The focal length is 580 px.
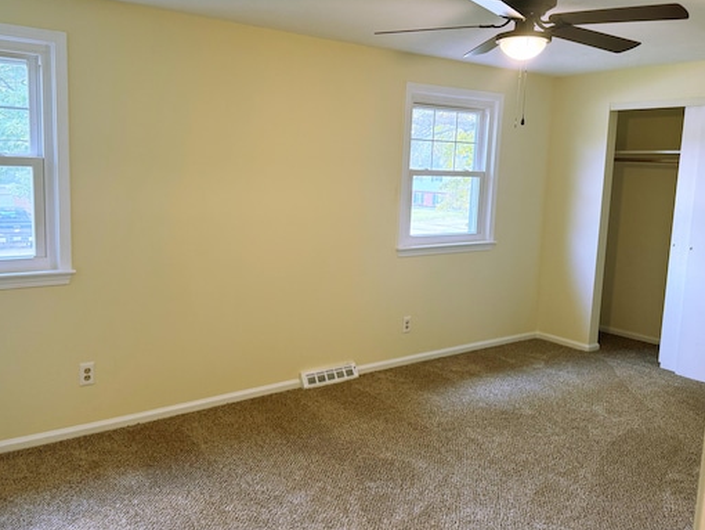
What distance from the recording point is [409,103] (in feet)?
13.9

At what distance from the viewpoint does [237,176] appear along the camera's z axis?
11.5ft

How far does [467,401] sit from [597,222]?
2099 millimetres

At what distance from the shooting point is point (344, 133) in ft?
12.9

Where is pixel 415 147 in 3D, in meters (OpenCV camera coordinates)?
(0.48, -0.90, 4.42)

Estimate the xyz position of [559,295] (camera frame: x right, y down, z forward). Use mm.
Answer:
(1854, 272, 5284)

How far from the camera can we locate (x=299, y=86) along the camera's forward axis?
369 centimetres

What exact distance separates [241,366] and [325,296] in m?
0.75

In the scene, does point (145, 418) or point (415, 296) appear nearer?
point (145, 418)

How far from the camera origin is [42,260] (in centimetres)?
300

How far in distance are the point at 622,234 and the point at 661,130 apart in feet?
3.22

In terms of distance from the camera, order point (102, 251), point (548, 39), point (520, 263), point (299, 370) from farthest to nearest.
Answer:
point (520, 263)
point (299, 370)
point (102, 251)
point (548, 39)

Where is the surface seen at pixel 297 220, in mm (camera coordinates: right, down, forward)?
(-364, -294, 3826)

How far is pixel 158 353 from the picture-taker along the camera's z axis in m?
3.39

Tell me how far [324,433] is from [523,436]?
1.15 metres

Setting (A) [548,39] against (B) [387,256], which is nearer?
(A) [548,39]

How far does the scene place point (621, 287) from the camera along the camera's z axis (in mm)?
5631

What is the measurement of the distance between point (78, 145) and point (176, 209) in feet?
2.04

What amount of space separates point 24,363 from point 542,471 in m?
2.74

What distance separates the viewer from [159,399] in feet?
11.3

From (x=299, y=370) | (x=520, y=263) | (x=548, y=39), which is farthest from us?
(x=520, y=263)

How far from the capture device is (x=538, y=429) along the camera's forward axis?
138 inches

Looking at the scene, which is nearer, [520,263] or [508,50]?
[508,50]
